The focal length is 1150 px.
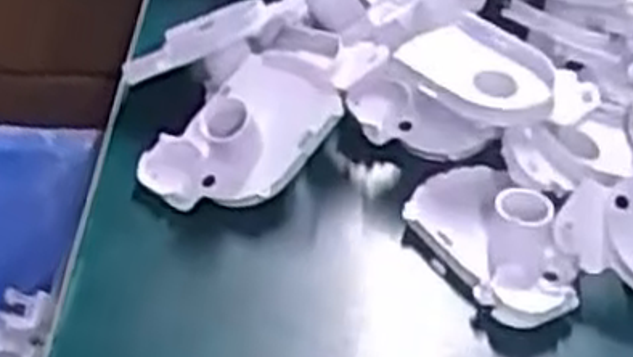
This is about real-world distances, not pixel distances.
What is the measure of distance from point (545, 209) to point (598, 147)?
6.6 centimetres

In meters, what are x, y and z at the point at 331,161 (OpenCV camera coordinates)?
(0.008, -0.009, 0.626)

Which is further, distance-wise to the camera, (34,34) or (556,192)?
(34,34)

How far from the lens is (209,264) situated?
0.546 m

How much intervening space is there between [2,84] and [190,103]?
36.10 inches

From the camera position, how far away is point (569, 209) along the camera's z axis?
547 millimetres

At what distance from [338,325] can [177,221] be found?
102mm

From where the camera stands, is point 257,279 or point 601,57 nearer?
point 257,279

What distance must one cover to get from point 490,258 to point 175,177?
16.0 centimetres

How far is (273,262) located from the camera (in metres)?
0.560

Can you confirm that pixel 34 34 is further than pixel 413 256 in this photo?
Yes

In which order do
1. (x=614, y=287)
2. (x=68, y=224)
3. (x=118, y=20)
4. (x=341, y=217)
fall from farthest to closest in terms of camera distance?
1. (x=118, y=20)
2. (x=68, y=224)
3. (x=341, y=217)
4. (x=614, y=287)

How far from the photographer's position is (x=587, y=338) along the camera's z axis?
529mm

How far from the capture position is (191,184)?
574mm

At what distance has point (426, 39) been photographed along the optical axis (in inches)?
25.01

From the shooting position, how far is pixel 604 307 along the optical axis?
534 millimetres

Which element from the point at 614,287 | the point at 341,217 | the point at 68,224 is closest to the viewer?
the point at 614,287

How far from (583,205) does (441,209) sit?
0.070 meters

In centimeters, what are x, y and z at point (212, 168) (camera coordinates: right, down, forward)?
(-5.1, -0.5, 57.1)

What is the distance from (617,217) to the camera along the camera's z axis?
0.548 meters

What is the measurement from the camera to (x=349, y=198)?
24.28 inches

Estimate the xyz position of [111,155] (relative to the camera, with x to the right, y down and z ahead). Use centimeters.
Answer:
(-10.9, -1.2, 60.9)

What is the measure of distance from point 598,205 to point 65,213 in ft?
1.400
